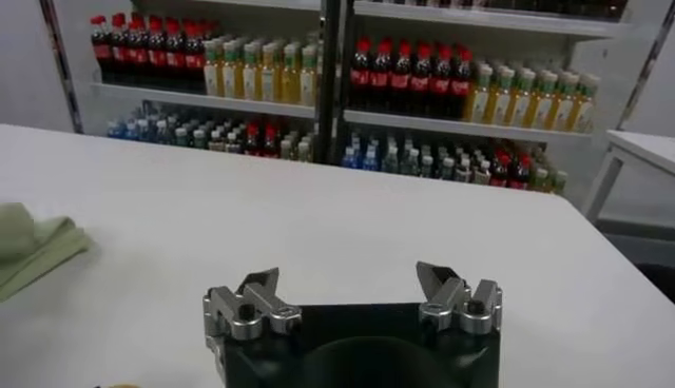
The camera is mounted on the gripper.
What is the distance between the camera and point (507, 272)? about 40.5 centimeters
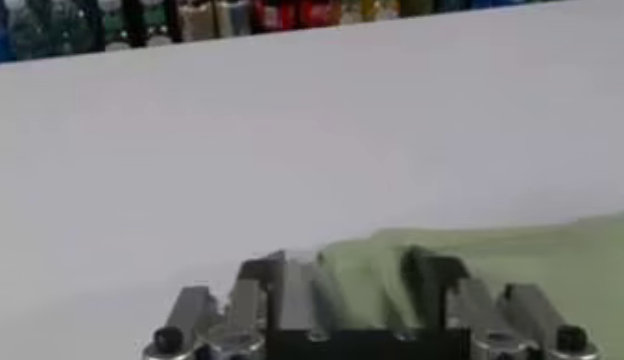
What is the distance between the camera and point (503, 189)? about 27.9 centimeters
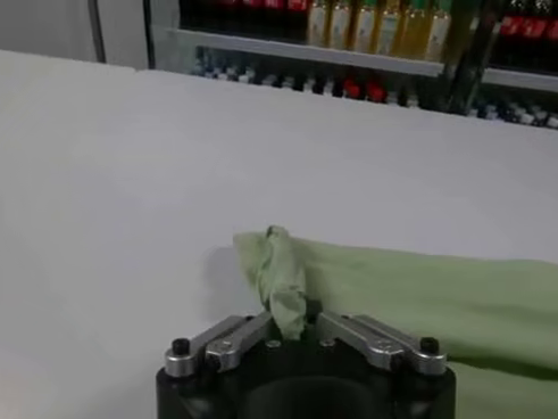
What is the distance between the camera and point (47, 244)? about 26.9 centimeters
